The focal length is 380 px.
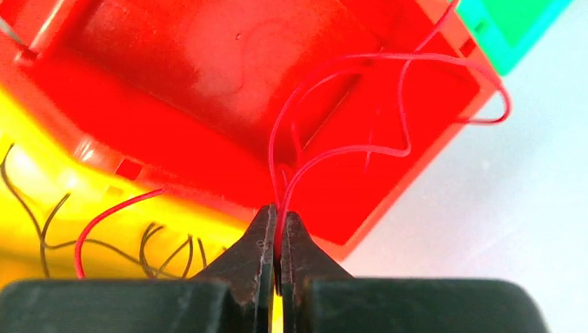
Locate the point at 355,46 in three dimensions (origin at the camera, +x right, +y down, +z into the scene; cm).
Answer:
(3.7, -7.3, 23.0)

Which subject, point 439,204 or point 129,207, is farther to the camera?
point 439,204

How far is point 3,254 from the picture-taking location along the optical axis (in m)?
0.194

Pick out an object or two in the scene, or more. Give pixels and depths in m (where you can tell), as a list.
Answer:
- thin red cable (358,147)
- red bin (203,59): 0.199 m

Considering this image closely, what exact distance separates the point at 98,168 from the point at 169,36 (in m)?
0.092

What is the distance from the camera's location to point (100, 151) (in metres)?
0.120

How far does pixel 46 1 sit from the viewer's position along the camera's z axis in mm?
122

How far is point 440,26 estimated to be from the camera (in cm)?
15.2

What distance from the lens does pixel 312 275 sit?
0.268 feet

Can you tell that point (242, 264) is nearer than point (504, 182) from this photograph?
Yes

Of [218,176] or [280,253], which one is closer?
[280,253]

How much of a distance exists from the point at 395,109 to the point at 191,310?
0.639 feet

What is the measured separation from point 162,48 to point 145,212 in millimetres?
93

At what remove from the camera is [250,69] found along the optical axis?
0.212m

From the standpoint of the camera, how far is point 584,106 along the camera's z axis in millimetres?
256

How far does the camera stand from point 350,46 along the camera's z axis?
8.99 inches

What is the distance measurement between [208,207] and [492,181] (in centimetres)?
21.1

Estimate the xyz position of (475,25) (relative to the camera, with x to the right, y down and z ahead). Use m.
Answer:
(0.079, -0.061, 0.165)
